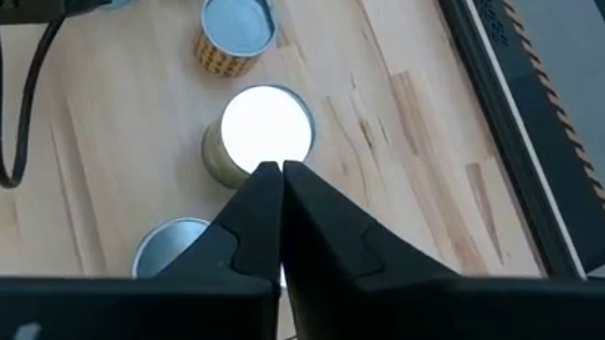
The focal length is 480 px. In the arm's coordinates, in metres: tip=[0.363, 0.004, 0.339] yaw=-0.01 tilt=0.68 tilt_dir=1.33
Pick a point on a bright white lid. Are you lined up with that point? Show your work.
Bright white lid: pixel (264, 126)
Where the gripper would land if it went straight down: (179, 234)
Gap right in the image: about 0.047 m
Gap up in the image: about 0.067 m
Image right, in the arm's axes = (cos(yaw), sin(yaw)) = (cos(-0.01), sin(-0.01)) = (1.000, -0.010)
Image up, in the arm's axes = (-sin(yaw), cos(yaw)) = (0.010, 1.000)
Move = gap right * image right + gap up * image up = 0.047 * (1.000, -0.010) + 0.067 * (0.010, 1.000) = (0.048, 0.067) m
Goal = tip + move = (0.363, 0.004) + (0.048, 0.067) = (0.411, 0.071) m
Distance to move = sqrt(0.048^2 + 0.067^2) = 0.082 m
Lined up (within 0.02 m)? 0.082 >= 0.02, so no
